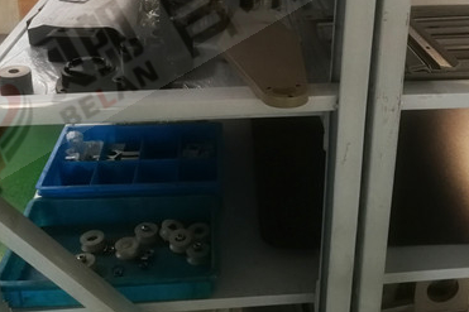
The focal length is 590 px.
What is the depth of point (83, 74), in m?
0.913
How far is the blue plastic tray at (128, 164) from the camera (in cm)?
139.2
